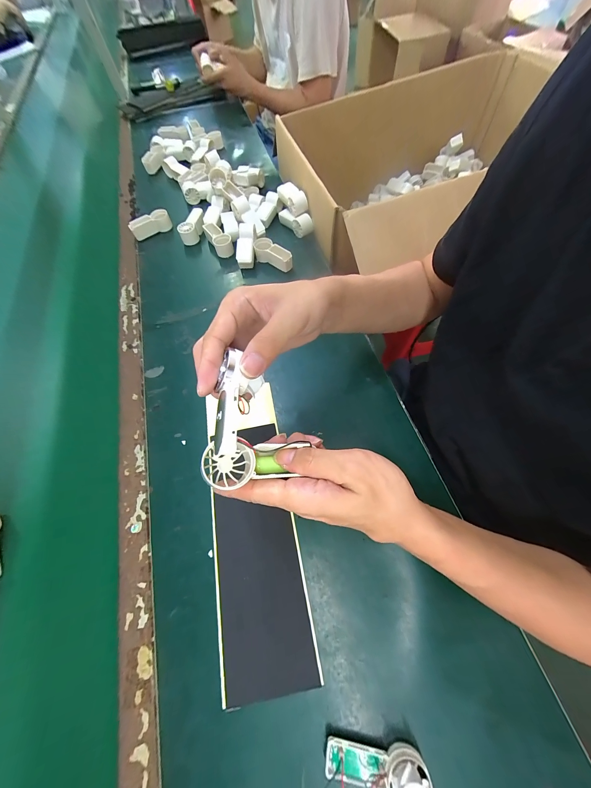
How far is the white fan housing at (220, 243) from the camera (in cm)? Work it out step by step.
Endpoints: (206, 223), (229, 257)
Actual size ≈ 9.2 cm
Apparent size = √((229 − 206)² + (257 − 223)²) = 41 px
Focal length ≈ 260 px
Depth = focal length × actual size ÷ apparent size = 260 × 9.2 ÷ 41 = 58.3 cm
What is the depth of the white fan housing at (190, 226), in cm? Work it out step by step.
Endpoints: (194, 207), (192, 246)
Actual size ≈ 9.0 cm
Apparent size = √((194 − 192)² + (246 − 207)²) = 39 px
Depth = focal length × actual size ÷ apparent size = 260 × 9.0 ÷ 39 = 60.0 cm
